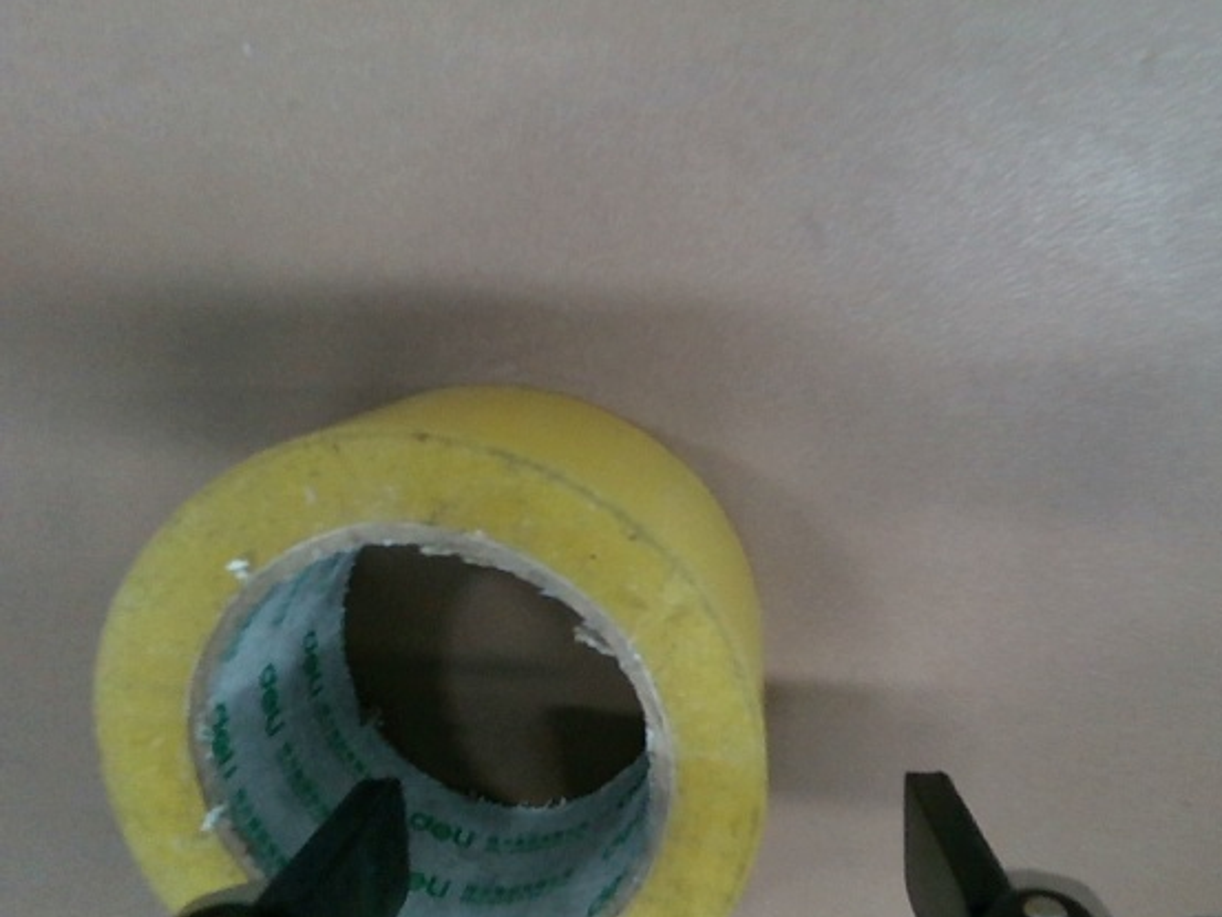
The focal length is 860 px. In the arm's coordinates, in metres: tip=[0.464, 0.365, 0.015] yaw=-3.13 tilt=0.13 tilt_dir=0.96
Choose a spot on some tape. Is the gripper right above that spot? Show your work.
Tape: pixel (586, 898)
Spot straight below the gripper: (655, 792)
Error right in the picture ≈ -0.010 m
Error up in the picture ≈ -0.011 m
Picture right, in the arm's axes = (cos(yaw), sin(yaw)) = (cos(-3.13), sin(-3.13)) = (-1.000, -0.012)
Picture up, in the arm's axes = (-sin(yaw), cos(yaw)) = (0.012, -1.000)
Move = error right × picture right + error up × picture up = -0.010 × (-1.000, -0.012) + (-0.011) × (0.012, -1.000) = (0.010, 0.011) m
Goal = tip + move = (0.464, 0.365) + (0.010, 0.011) = (0.474, 0.376) m
Length of the move = √(0.010² + 0.011²) = 0.015 m
Lined up (within 0.02 m)? 0.015 < 0.02, so yes
